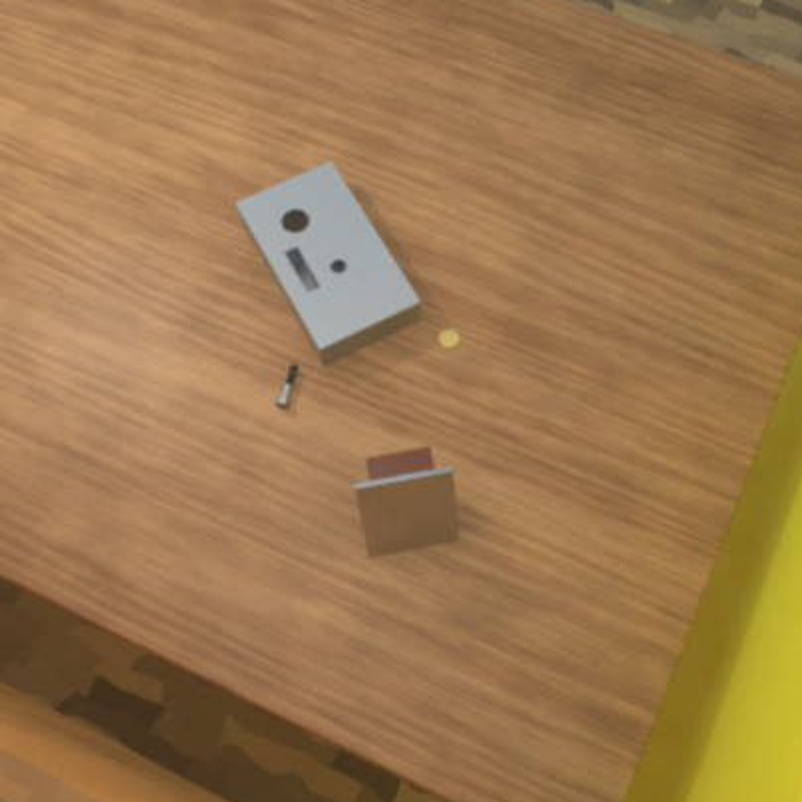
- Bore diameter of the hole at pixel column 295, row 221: 2.9 cm
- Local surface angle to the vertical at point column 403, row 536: 23 degrees
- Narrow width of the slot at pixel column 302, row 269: 1.4 cm
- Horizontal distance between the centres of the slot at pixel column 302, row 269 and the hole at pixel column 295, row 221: 5.8 cm
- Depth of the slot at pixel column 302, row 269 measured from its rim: 2.7 cm
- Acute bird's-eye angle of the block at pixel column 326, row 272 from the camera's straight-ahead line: 24 degrees
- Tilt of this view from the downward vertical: 26 degrees
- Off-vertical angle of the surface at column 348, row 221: 90 degrees
